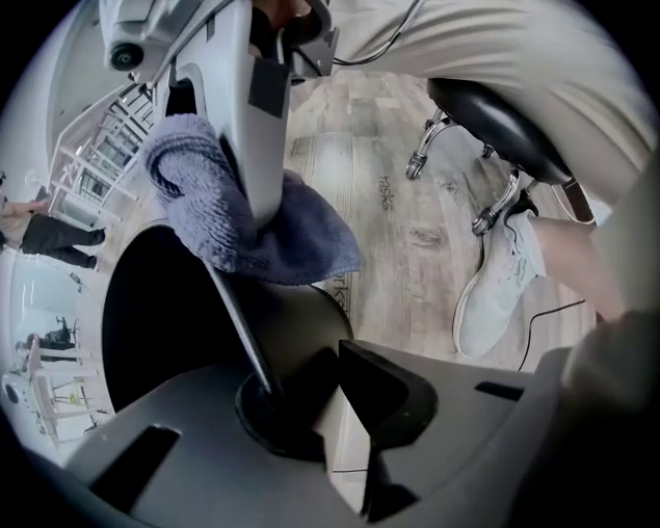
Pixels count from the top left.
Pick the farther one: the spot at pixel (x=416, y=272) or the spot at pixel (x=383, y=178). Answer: Of the pair the spot at pixel (x=416, y=272) and the spot at pixel (x=383, y=178), the one farther out is the spot at pixel (x=383, y=178).
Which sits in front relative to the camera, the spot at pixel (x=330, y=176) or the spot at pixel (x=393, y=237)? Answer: Comparing how far the spot at pixel (x=330, y=176) and the spot at pixel (x=393, y=237) are from the camera, the nearer is the spot at pixel (x=393, y=237).
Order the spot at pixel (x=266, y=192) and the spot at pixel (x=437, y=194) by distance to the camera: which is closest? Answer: Of the spot at pixel (x=266, y=192) and the spot at pixel (x=437, y=194), nearest the camera position is the spot at pixel (x=266, y=192).
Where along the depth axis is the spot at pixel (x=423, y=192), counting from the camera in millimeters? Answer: Relative to the camera, the spot at pixel (x=423, y=192) sits at a depth of 311 millimeters.
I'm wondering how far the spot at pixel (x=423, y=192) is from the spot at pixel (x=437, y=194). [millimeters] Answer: The spot at pixel (x=423, y=192) lies at a distance from the spot at pixel (x=437, y=194) of about 34 millimeters.
